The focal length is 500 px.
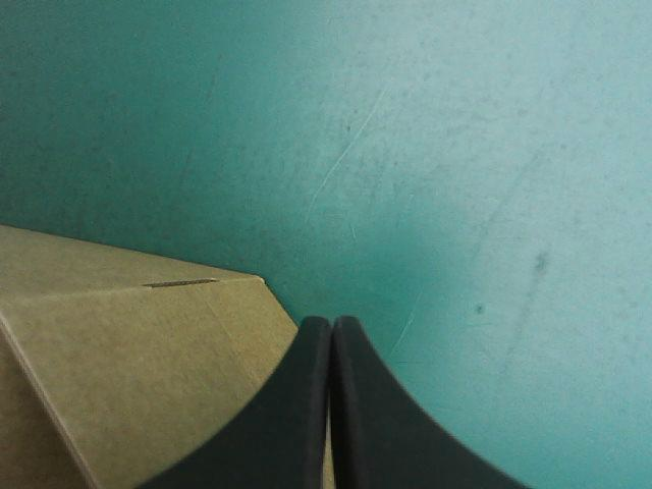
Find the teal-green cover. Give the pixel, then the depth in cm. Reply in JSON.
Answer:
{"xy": [458, 153], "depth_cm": 25.9}

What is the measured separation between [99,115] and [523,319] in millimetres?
255

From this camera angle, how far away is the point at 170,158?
0.926ft

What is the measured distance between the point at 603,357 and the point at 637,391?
0.023 meters

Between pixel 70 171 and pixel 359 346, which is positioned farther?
pixel 70 171

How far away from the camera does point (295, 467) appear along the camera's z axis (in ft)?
0.207

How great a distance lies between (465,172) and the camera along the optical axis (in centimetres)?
25.8

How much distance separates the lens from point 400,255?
10.42 inches

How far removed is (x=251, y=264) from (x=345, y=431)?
20.4cm

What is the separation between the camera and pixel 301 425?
0.245ft

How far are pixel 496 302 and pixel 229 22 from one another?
0.205 metres

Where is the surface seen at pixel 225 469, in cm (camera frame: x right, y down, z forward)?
(-1.2, 3.0, 6.2)

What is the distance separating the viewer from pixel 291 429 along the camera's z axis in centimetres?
7.4

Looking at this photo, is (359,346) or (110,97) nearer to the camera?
(359,346)

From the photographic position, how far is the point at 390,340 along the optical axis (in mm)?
267

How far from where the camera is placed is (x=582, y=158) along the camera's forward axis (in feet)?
0.821

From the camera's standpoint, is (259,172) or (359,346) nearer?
(359,346)

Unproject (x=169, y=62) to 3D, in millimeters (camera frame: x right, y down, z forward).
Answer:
(-86, -88, 281)
